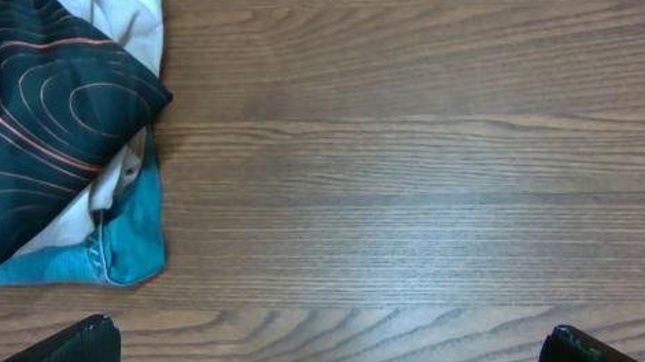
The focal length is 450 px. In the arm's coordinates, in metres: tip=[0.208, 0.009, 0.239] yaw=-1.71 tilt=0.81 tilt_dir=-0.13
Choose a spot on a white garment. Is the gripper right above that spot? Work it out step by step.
White garment: at (120, 2)
Spot straight below the gripper: (335, 347)
Gap right in the picture ≈ -0.180 m
Gap up in the picture ≈ 0.266 m
Picture right, in the arm's axes = (cos(yaw), sin(yaw)) = (cos(-1.71), sin(-1.71)) = (-0.139, -0.990)
Picture up, in the arm's axes = (-sin(yaw), cos(yaw)) = (0.990, -0.139)
Move = gap right · picture right + gap up · picture up = -0.180 · (-0.139, -0.990) + 0.266 · (0.990, -0.139) = (0.288, 0.141) m
Target = tip + move = (0.208, 0.009) + (0.288, 0.141) = (0.496, 0.150) m
Distance to move = √(0.288² + 0.141²) = 0.321 m
Lined up (within 0.02 m)? 0.321 ≥ 0.02, so no
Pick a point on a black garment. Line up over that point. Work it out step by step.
Black garment: at (25, 98)
Spot straight below the gripper: (335, 347)
Gap right in the picture ≈ -0.183 m
Gap up in the picture ≈ 0.135 m
Picture right, in the arm's axes = (cos(yaw), sin(yaw)) = (cos(-1.71), sin(-1.71)) = (-0.139, -0.990)
Picture up, in the arm's axes = (-sin(yaw), cos(yaw)) = (0.990, -0.139)
Move = gap right · picture right + gap up · picture up = -0.183 · (-0.139, -0.990) + 0.135 · (0.990, -0.139) = (0.159, 0.162) m
Target = tip + move = (0.208, 0.009) + (0.159, 0.162) = (0.367, 0.171) m
Distance to move = √(0.159² + 0.162²) = 0.227 m
Lined up to begin with (within 0.02 m)? 0.227 ≥ 0.02, so no
